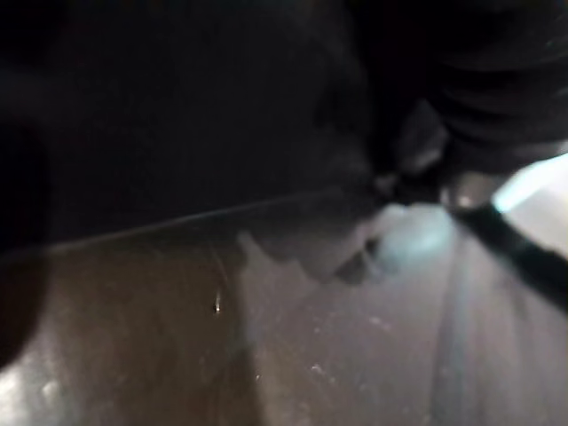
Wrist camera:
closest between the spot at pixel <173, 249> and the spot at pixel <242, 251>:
the spot at pixel <173, 249>
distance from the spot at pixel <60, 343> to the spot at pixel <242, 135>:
8.2 cm
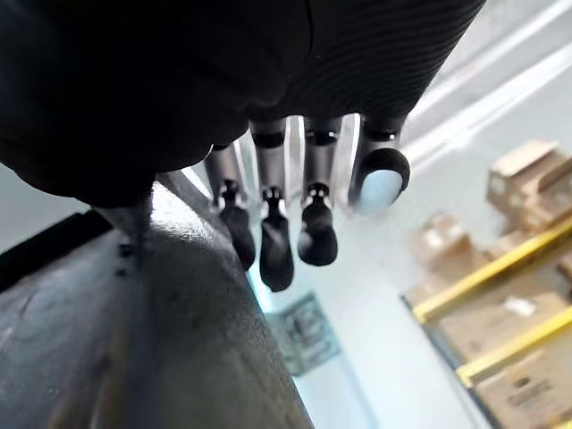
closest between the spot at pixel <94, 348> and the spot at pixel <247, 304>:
the spot at pixel <94, 348>
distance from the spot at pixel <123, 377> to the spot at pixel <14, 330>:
5.0 cm
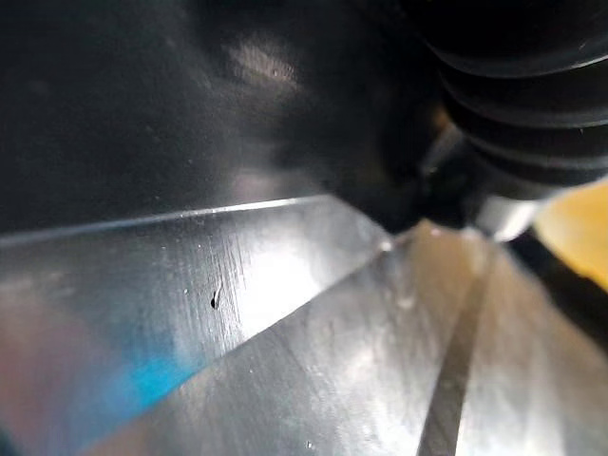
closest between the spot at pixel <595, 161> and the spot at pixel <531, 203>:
the spot at pixel <595, 161>
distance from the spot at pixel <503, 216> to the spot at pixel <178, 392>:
13.2 cm
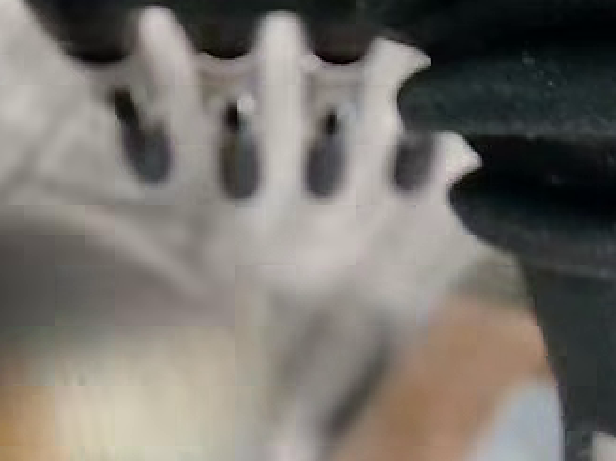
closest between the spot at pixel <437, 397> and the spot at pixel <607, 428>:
the spot at pixel <607, 428>
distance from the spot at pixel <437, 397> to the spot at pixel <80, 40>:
52.6 cm
